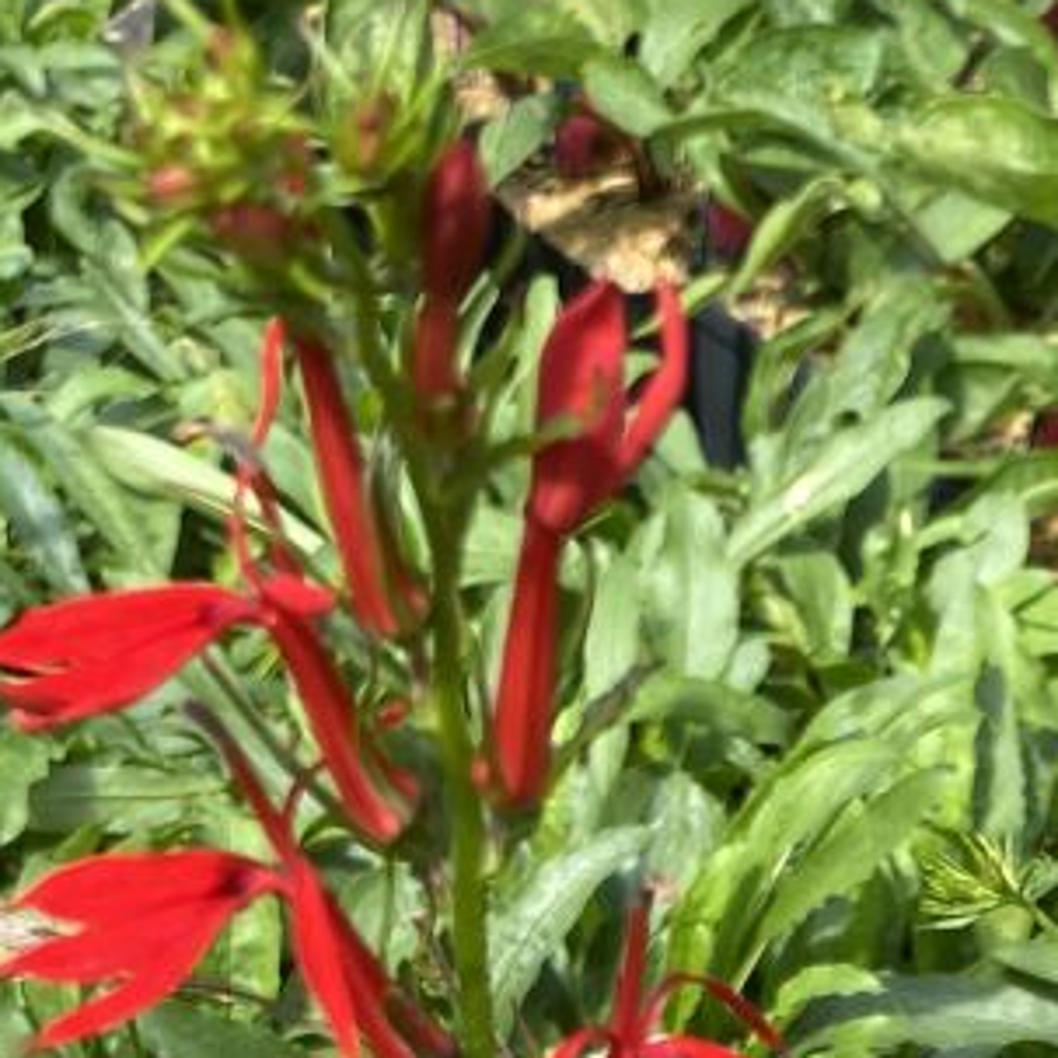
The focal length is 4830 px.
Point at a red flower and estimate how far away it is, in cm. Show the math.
Position in the image: (570, 501)
Edges: (501, 794), (619, 298)
Span in pixels = √((619 - 501)² + (794 - 298)²) = 510 px
True span ≈ 6.9 cm
Distance = focal length · true span / span in pixels = 4830 · 6.9 / 510 = 65.3 cm
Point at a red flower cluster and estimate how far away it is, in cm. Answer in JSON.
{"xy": [169, 913], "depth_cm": 65.5}
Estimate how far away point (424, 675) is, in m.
0.674
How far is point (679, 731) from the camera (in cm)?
133.2
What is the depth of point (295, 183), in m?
0.615
